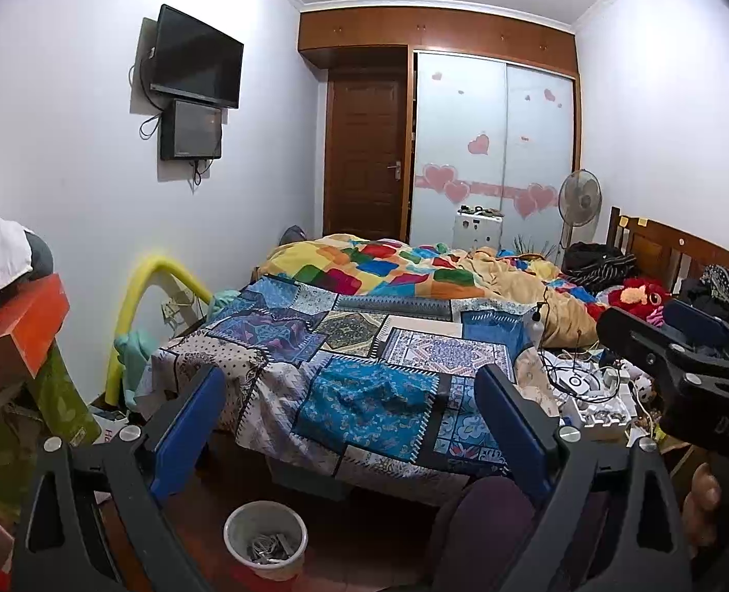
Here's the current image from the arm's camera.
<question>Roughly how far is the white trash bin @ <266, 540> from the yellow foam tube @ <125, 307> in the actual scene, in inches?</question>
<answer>About 40.3 inches</answer>
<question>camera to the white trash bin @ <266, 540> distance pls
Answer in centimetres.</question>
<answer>About 60.9 centimetres</answer>
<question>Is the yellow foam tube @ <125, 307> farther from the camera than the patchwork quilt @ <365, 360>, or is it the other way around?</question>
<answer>The yellow foam tube</answer>
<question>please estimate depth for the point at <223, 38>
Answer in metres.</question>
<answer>About 1.130 metres</answer>
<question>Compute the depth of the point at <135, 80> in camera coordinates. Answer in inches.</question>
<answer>About 31.8 inches</answer>
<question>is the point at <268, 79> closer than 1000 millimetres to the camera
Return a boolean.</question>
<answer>False</answer>
